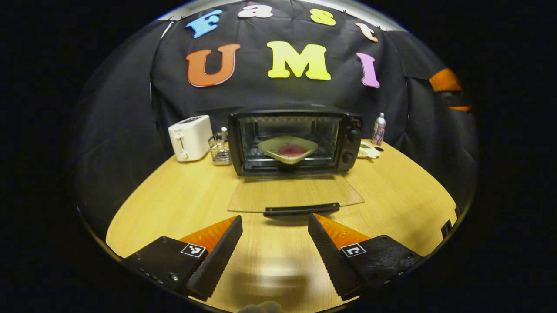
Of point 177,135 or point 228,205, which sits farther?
point 177,135

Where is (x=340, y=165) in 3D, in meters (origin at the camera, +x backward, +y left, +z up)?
(-0.339, -0.166, -0.017)

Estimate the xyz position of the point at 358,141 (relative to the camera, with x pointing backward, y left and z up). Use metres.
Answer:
(-0.303, -0.201, 0.051)

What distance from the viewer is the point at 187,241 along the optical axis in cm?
7.4

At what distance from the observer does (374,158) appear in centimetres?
44.2

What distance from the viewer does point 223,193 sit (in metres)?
0.31

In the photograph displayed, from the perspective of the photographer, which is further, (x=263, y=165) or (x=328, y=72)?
(x=328, y=72)

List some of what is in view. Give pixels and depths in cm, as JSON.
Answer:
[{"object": "white toaster", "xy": [190, 138], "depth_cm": 40.3}, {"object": "light wooden table", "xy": [391, 191], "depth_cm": 27.5}, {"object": "dark handle", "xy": [301, 210], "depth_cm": 21.7}, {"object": "white divided dish", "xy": [367, 151], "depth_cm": 46.4}, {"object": "slim spray can", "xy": [379, 128], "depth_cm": 51.2}, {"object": "pale square plate", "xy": [289, 148], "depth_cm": 38.5}]

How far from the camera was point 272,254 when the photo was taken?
0.17m

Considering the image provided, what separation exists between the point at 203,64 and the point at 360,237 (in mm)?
868

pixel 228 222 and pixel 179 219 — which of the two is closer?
pixel 228 222

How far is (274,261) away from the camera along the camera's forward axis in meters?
0.16

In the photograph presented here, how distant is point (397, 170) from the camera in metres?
0.36

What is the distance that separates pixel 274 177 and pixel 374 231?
11.31 inches

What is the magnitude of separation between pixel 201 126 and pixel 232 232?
486 millimetres

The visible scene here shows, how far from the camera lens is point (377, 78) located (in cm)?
55.3

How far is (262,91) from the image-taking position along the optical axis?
58.9 cm

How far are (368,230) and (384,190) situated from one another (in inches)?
6.38
